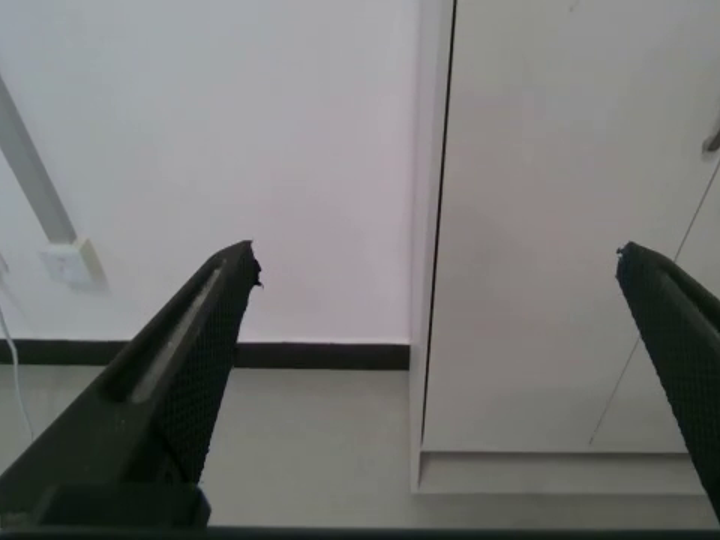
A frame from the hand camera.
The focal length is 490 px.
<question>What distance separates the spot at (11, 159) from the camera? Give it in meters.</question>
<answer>0.68 meters.</answer>
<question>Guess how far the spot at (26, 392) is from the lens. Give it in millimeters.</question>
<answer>894 millimeters.</answer>
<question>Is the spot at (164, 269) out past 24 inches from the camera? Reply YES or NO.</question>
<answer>YES.</answer>
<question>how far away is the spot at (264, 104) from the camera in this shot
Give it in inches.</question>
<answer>25 inches.</answer>
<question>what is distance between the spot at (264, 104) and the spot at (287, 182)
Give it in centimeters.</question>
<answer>11 centimeters.</answer>
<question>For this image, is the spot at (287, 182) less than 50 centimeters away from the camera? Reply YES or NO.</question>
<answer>NO.</answer>
